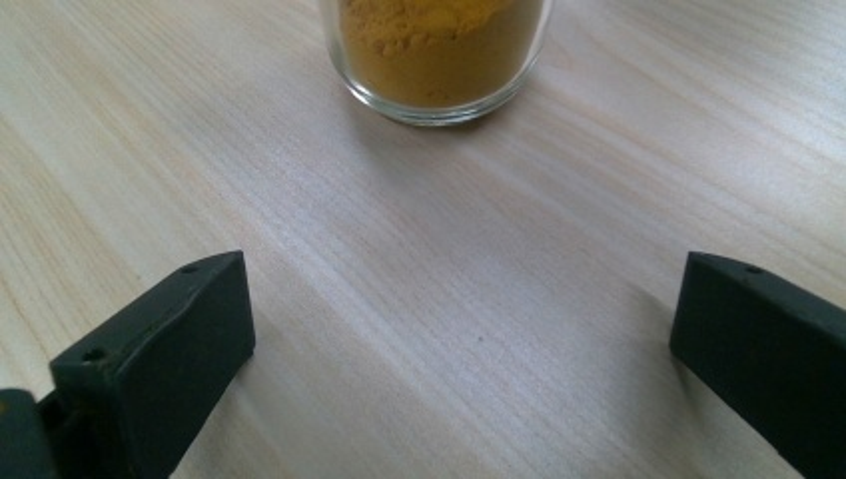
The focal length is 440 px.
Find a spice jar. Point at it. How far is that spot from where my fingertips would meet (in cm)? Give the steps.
Where the fingertips would meet: at (456, 264), depth: about 11.2 cm
Spice jar: at (433, 56), depth: about 7.5 cm
Ahead = object depth - fingertip depth = 7.5 - 11.2 = -3.7 cm
Right of the fingertips: about -0.7 cm
Down from the fingertips: about -3.8 cm
Straight-line distance = sqrt(ahead^2 + right^2 + down^2) = sqrt((-3.7)^2 + (-0.7)^2 + (-3.8)^2) = 5.3 cm
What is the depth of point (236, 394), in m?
0.072
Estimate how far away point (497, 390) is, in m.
0.073
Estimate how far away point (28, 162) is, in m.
0.093
